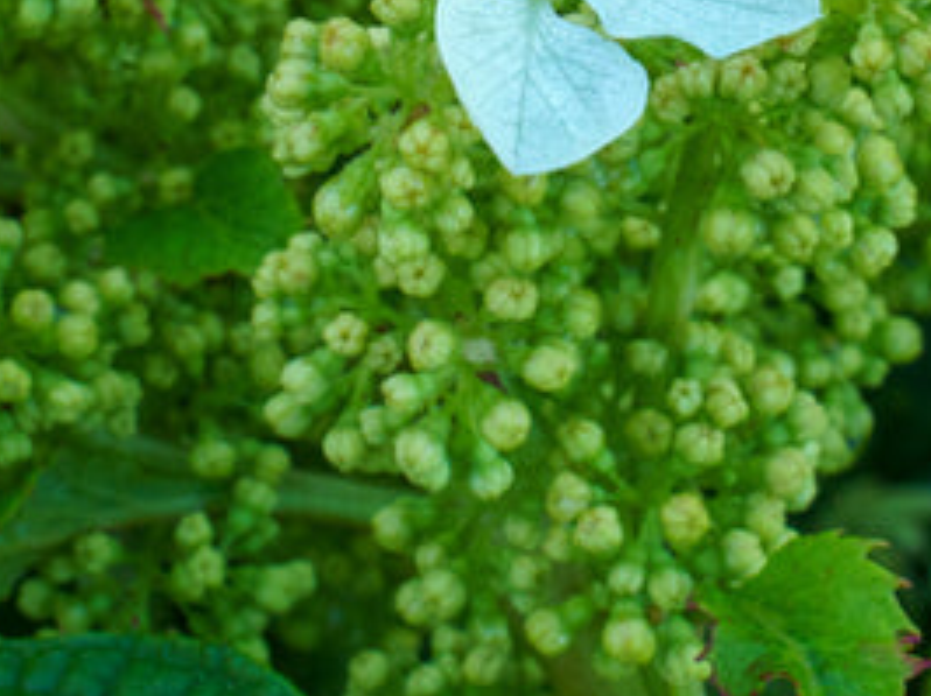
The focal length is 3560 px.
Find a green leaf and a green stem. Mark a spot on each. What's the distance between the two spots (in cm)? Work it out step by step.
Green leaf: at (26, 536), depth ≈ 25.9 cm
Green stem: at (684, 236), depth ≈ 24.6 cm
Offset across the image ≈ 5.3 cm
Depth offset = 25.9 − 24.6 = 1.3 cm
Straight-line distance = √(offset across the image² + depth offset²) = √(5.3² + 1.3²) = 5.5 cm
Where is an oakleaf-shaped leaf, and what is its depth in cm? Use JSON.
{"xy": [817, 655], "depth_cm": 24.3}
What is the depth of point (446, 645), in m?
0.250
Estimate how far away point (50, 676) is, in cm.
25.8
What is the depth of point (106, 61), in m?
0.264
